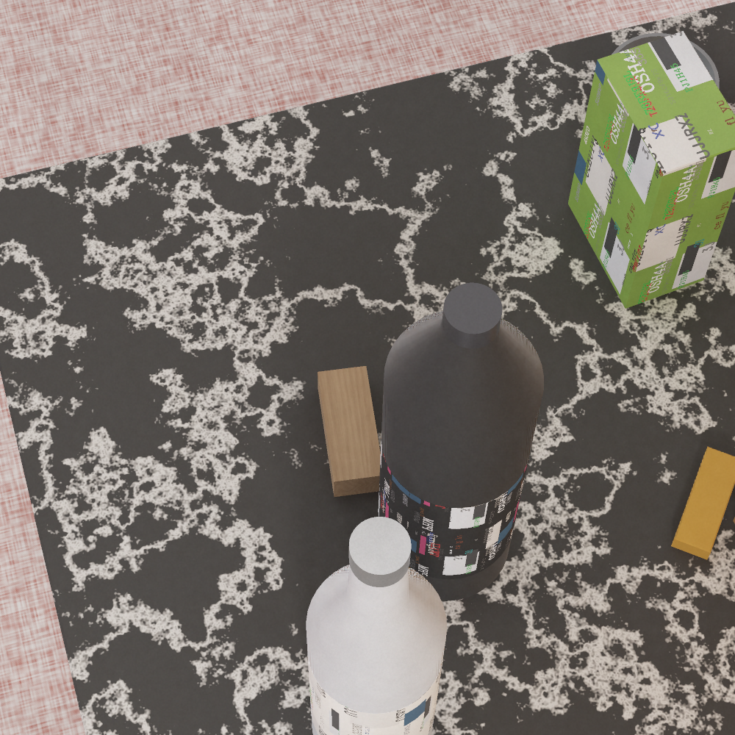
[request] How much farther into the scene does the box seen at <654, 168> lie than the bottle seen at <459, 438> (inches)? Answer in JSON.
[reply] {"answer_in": 6.8}
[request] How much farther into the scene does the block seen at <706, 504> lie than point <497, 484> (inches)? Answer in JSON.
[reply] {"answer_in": 6.7}
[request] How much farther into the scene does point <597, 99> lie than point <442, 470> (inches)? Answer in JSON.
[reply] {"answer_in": 7.6}
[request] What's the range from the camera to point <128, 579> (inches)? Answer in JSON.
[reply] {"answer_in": 45.9}
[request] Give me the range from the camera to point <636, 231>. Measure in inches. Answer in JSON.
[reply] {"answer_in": 46.8}
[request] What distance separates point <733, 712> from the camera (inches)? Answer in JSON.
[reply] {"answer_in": 44.4}
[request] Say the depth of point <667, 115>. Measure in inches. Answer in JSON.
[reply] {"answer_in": 44.5}
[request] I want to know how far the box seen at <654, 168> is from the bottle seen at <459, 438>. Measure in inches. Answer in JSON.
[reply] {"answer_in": 10.7}
